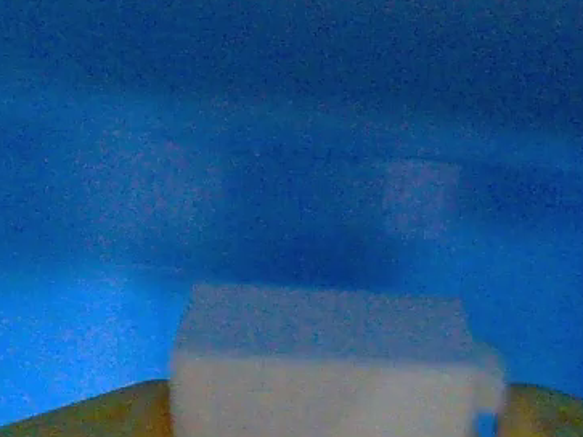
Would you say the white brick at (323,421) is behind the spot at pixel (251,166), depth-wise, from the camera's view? no
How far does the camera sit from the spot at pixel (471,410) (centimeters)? ~7.5 centimeters
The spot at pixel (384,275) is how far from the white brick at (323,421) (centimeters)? ~4.7 centimeters
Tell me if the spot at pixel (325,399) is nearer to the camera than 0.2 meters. yes
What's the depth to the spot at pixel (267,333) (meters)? ~0.079 meters
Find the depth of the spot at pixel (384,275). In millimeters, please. ~120 millimeters
